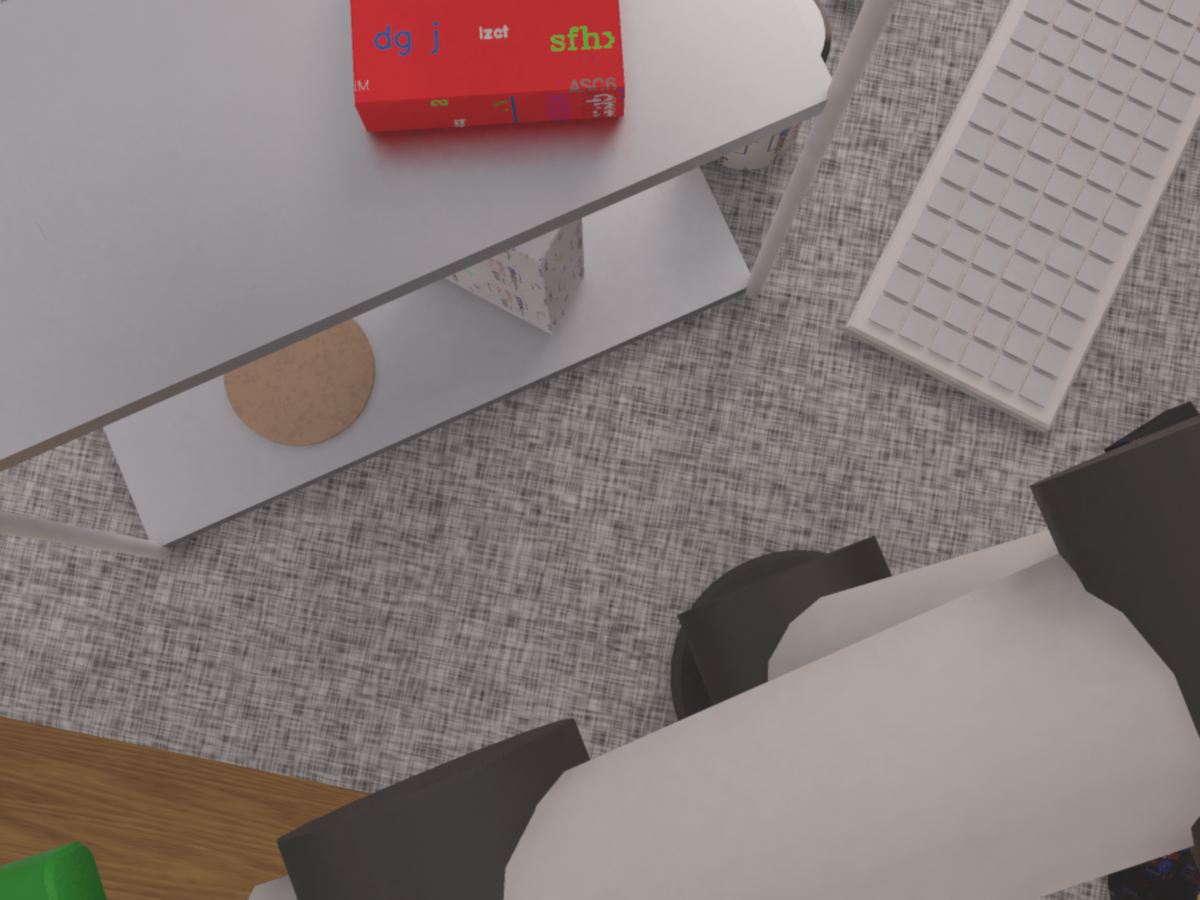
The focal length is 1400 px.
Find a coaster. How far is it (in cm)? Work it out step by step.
Position in the image: (306, 387)
Endpoints: (242, 421), (374, 364)
Size in the image = sqrt((374 - 242)**2 + (421 - 364)**2) = 144 px
Actual size ~ 8.1 cm
Depth = focal length * actual size / size in the image = 1400 * 8.1 / 144 = 78.8 cm
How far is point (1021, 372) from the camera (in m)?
0.799
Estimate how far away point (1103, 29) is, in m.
0.825
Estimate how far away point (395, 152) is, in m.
0.520
